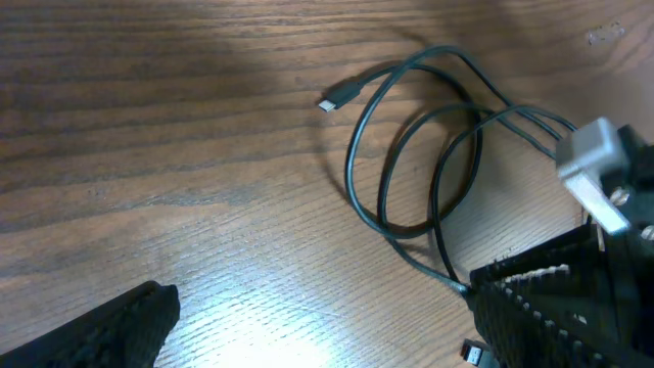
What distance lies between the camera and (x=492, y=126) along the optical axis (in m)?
0.27

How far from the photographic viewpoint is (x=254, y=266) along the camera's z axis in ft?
0.60

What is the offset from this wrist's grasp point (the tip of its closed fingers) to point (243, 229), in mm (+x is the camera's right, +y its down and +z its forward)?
(-46, -9, 85)

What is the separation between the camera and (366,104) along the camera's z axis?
0.710 feet

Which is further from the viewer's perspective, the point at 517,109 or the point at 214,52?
the point at 517,109

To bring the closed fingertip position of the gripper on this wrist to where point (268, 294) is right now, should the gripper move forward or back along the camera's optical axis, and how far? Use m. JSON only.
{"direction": "forward", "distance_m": 0.090}

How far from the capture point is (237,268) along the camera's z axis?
178 mm

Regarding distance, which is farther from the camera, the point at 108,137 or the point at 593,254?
the point at 593,254

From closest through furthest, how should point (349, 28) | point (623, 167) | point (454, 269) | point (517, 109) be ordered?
point (623, 167) → point (349, 28) → point (454, 269) → point (517, 109)

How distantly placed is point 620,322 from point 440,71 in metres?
0.18

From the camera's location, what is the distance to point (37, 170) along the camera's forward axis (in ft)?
0.46

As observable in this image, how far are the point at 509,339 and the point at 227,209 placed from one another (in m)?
0.14

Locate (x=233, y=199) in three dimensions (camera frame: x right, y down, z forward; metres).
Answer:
(-0.052, 0.008, 0.178)

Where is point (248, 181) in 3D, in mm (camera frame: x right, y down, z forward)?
(-44, -2, 182)

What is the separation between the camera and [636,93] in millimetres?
385

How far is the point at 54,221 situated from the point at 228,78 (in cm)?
10.4

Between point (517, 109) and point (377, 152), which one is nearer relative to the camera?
point (377, 152)

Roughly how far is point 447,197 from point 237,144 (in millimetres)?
156

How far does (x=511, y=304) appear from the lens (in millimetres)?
78

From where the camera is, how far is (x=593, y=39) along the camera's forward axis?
34.4cm

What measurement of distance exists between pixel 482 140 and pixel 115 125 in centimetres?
24.6

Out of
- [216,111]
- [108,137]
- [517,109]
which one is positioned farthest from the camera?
[517,109]

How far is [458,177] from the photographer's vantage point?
252mm

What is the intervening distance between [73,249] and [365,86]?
0.591ft

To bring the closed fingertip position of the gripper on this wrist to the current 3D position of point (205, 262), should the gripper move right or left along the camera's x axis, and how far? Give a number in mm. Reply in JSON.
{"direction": "left", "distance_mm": 63}

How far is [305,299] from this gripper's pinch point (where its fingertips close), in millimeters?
106

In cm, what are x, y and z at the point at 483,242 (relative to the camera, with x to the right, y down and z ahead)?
(12.3, 4.7, 26.4)
